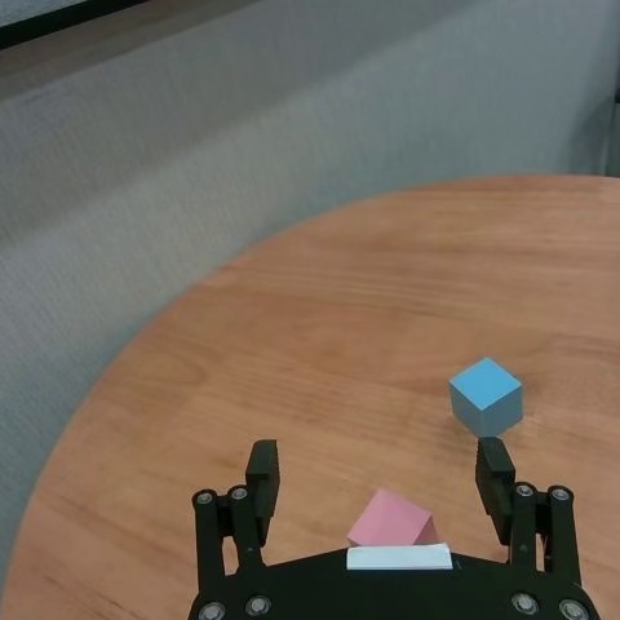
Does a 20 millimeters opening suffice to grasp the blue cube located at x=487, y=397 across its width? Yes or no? no
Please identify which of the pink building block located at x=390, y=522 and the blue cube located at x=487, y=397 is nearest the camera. the pink building block
